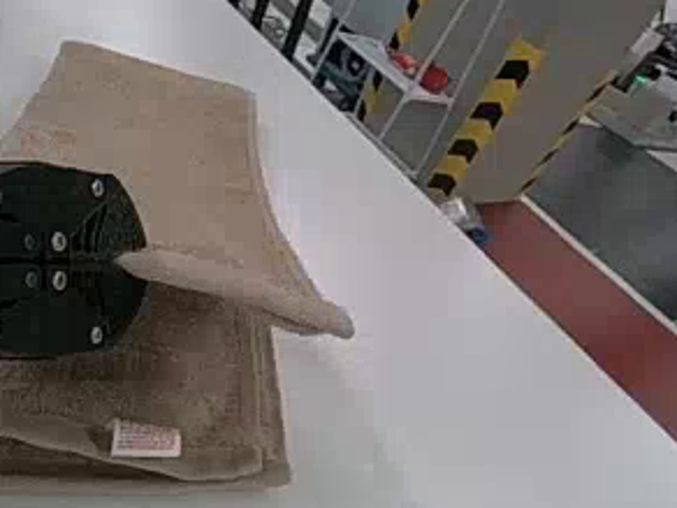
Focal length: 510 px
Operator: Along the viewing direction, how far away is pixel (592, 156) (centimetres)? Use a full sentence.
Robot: Pixel (592, 156) sits 467.4 centimetres from the camera.
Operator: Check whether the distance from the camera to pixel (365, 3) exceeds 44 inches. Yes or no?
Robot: Yes
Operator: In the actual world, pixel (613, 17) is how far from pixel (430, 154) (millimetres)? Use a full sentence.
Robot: The vector from pixel (613, 17) to pixel (430, 154) has a length of 937 millimetres.
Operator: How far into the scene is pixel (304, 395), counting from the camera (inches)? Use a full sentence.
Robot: From the viewpoint of this photo, pixel (304, 395) is 11.2 inches away.
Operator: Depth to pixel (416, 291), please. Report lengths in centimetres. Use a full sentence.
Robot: The distance from the camera to pixel (416, 291) is 41.0 centimetres.
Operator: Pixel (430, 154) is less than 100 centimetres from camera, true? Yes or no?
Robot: No
